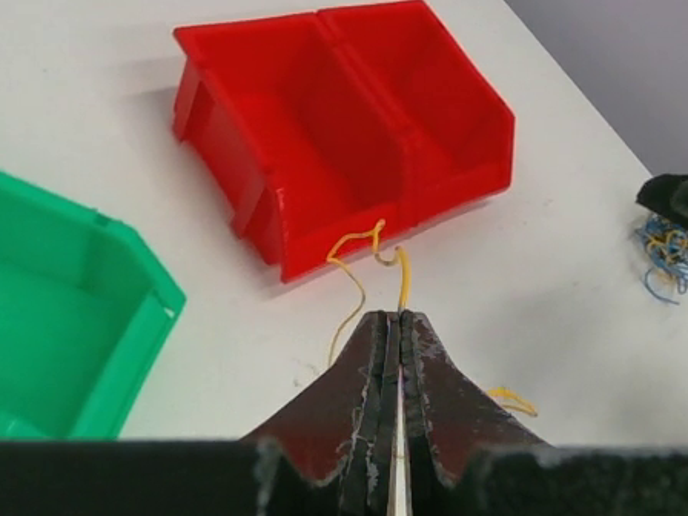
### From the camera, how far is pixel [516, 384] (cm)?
50.7 centimeters

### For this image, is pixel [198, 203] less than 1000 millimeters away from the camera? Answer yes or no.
yes

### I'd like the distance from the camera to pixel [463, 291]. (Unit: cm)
53.5 centimeters

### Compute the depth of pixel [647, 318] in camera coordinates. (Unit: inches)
23.6 inches

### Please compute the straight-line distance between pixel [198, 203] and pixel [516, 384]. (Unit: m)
0.274 meters

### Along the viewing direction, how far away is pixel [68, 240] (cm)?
37.8 centimeters

